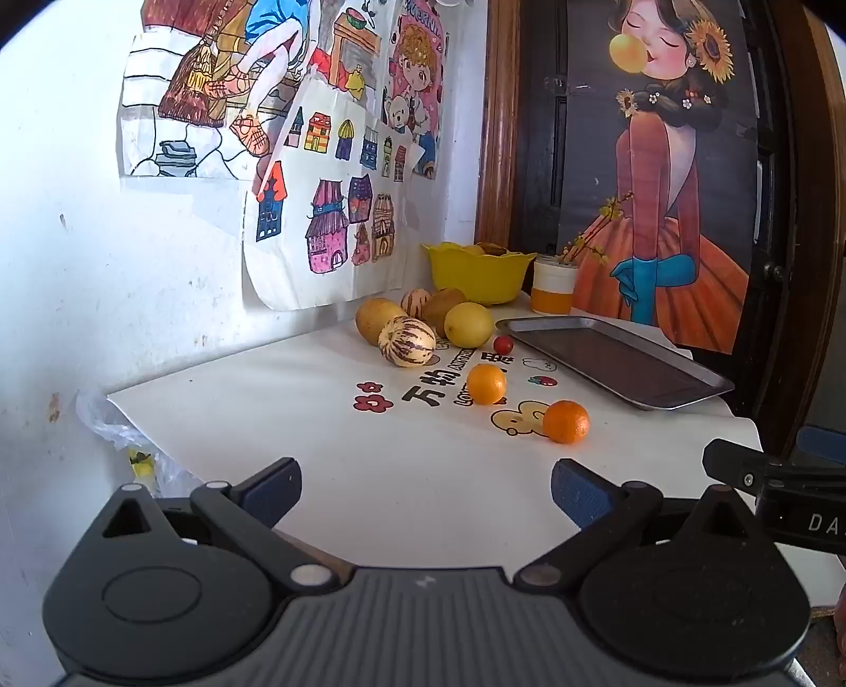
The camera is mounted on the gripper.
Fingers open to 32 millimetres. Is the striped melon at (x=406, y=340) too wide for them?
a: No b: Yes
b
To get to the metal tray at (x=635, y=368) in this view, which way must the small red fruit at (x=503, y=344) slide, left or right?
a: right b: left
a
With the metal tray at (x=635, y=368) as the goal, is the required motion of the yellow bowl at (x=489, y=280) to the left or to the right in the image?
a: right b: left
a
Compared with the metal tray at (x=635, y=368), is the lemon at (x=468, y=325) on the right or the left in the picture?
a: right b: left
b
